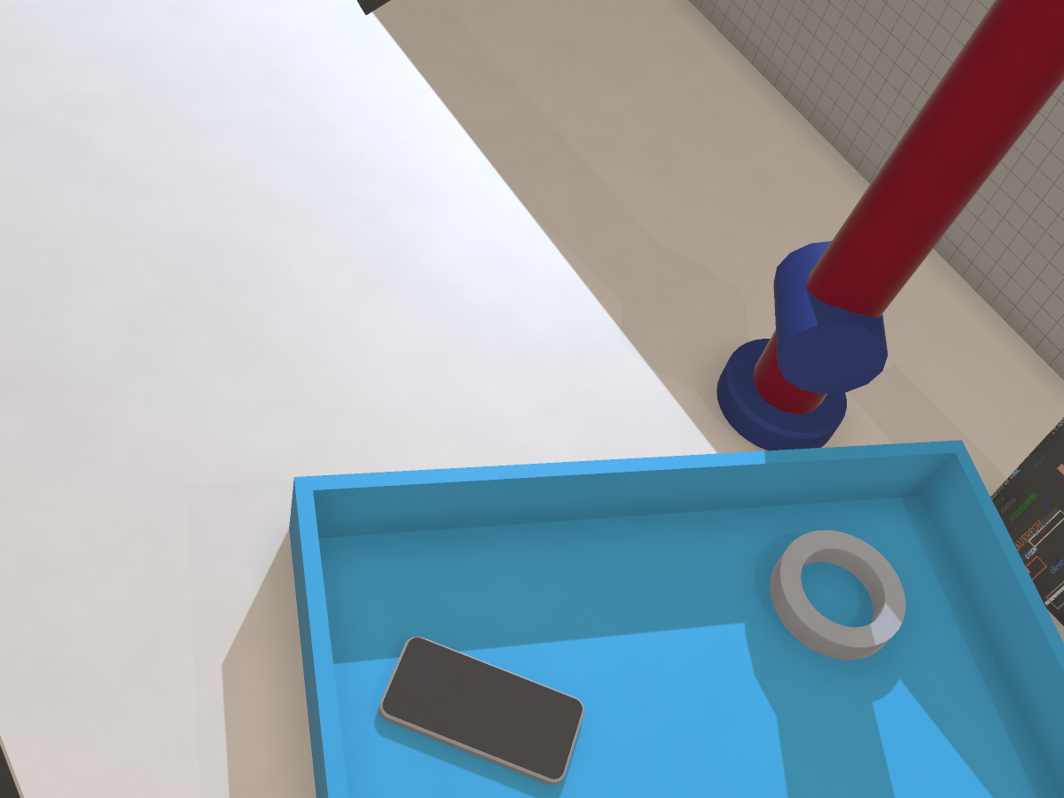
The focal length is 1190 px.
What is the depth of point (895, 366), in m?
1.238
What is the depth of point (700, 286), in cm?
125.1
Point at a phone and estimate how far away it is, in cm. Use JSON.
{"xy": [482, 709], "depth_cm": 90.1}
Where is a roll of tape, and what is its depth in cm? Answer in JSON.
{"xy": [817, 624], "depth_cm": 99.1}
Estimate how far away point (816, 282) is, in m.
1.024
